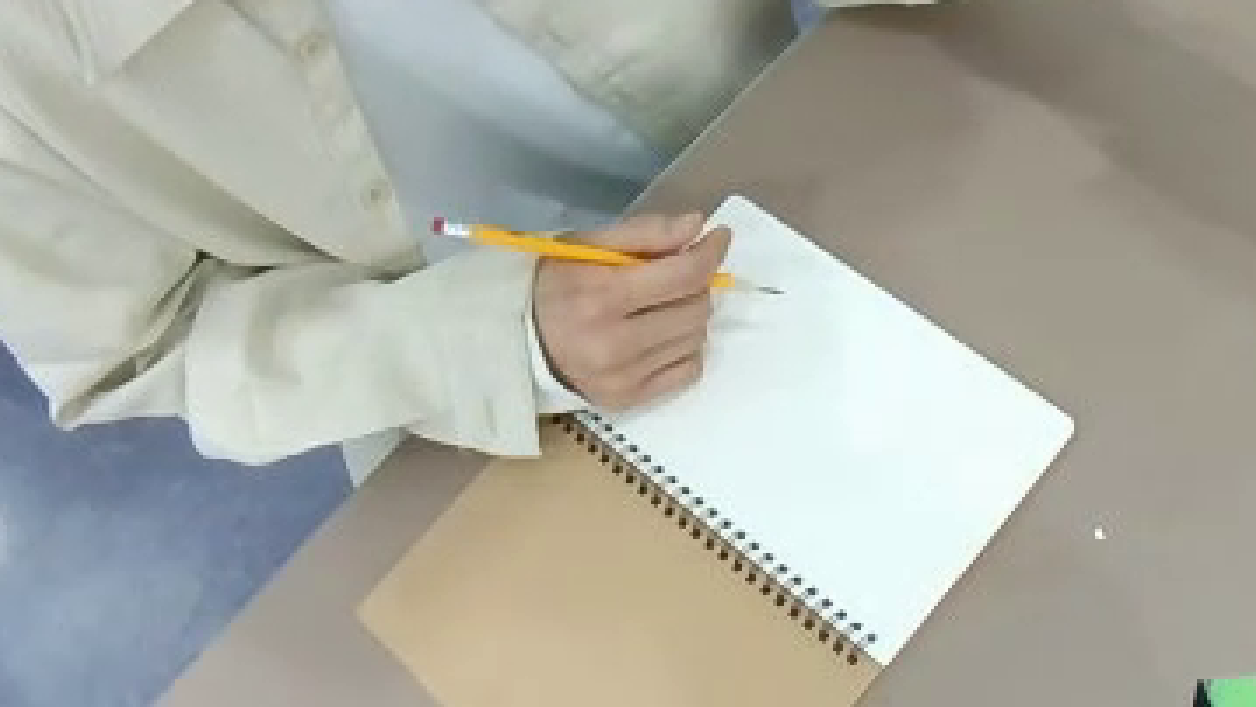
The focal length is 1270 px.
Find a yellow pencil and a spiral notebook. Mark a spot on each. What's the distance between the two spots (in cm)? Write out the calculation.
Yellow pencil: pixel (631, 257), depth ≈ 54.5 cm
Spiral notebook: pixel (659, 603), depth ≈ 55.6 cm
Difference in the image plane ≈ 15.3 cm
Depth difference = 55.6 − 54.5 = 1.1 cm
Total distance = √(difference in the image plane² + depth difference²) = √(15.3² + 1.1²) = 15.3 cm
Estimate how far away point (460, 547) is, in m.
0.582
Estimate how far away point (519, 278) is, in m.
0.556
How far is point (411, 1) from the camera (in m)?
0.545
